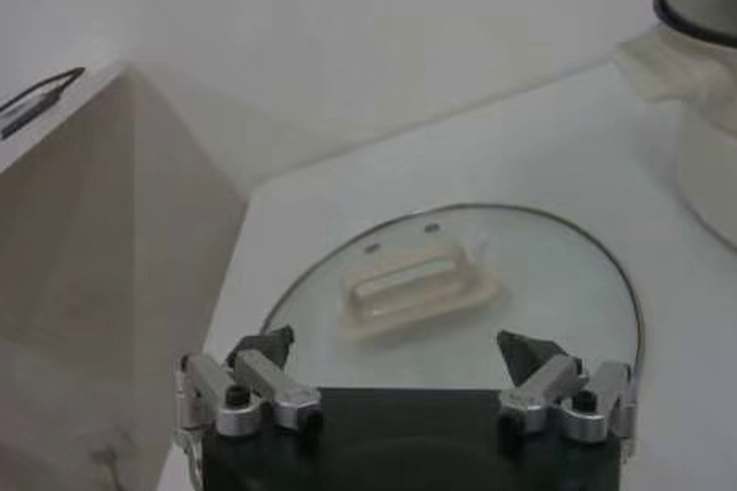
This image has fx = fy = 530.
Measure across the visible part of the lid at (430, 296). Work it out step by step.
Real size ≈ 28.2 cm
Endpoints: (283, 296), (633, 296)
Apparent size = 633 - 283 = 350 px
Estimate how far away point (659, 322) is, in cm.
32.5
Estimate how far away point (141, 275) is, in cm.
79.1
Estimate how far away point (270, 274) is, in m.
0.515
